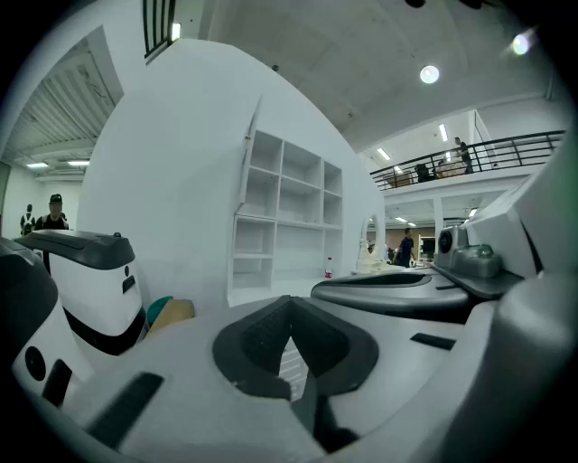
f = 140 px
The spot at pixel <196, 189> sits 0.85 m from the camera.
The actual distance between the spot at pixel <176, 273> and the spot at pixel <196, 189> is close to 0.61 m.
From where the picture was taken, the spot at pixel <271, 174> is about 0.92 m away.
The camera depth at the spot at pixel <397, 123> is 2.86 m.
